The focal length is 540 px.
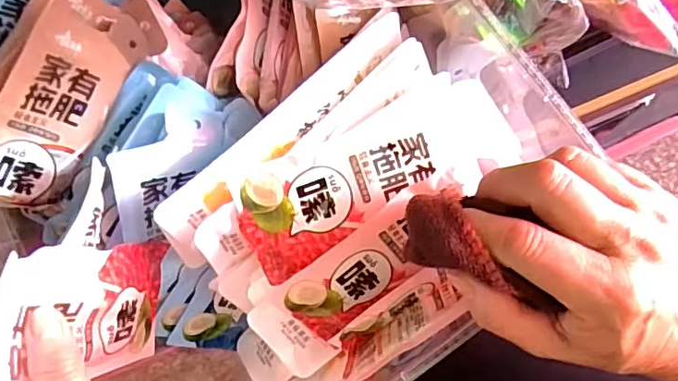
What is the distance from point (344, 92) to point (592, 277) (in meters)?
0.20

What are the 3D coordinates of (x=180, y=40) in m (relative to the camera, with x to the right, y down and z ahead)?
(-0.105, -0.100, 0.369)

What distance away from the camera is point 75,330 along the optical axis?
0.27 m

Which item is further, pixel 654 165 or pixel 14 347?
pixel 654 165

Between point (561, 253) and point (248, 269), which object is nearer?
point (561, 253)

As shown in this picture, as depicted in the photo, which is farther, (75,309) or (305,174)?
(305,174)

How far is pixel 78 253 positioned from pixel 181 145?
9.0 centimetres

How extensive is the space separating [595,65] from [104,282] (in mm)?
494

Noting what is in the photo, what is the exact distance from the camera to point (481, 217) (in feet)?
0.73

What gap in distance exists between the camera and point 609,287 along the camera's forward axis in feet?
0.66

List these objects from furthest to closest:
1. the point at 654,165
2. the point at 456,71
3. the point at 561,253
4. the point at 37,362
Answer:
the point at 654,165
the point at 456,71
the point at 37,362
the point at 561,253

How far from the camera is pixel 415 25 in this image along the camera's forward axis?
0.39m

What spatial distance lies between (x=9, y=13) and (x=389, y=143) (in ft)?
0.73

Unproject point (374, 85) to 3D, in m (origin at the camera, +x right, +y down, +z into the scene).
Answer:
(0.023, -0.068, 0.351)

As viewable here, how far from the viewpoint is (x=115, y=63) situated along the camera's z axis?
33.6cm

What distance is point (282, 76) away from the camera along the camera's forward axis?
0.37 metres

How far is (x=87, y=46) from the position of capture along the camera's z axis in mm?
317

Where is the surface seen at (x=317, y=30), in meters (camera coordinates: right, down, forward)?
(-0.013, -0.103, 0.353)

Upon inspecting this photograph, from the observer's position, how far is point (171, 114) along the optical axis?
12.96 inches

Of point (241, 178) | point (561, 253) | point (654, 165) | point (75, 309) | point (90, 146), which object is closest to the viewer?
point (561, 253)

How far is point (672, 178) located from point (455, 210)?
0.85 m

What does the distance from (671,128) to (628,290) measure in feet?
2.36

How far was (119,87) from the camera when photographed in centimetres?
34.7
